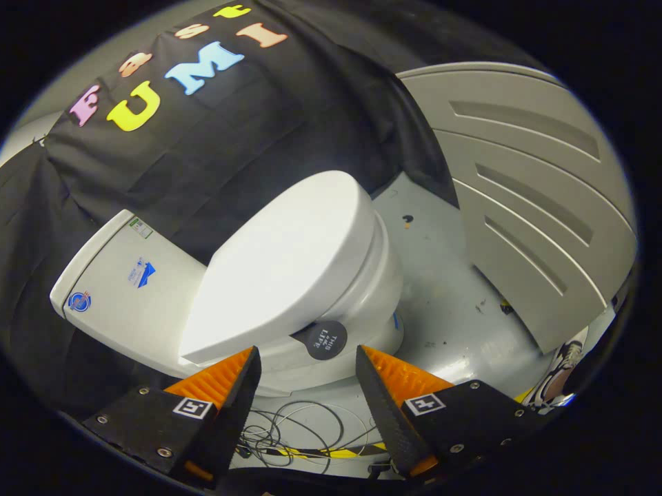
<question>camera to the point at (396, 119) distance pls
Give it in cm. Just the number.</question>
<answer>84.7</answer>
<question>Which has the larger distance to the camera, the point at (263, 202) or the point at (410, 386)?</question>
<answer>point at (263, 202)</answer>
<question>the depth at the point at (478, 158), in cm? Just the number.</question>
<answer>26.0</answer>
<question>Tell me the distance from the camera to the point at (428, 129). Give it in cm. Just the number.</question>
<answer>77.0</answer>
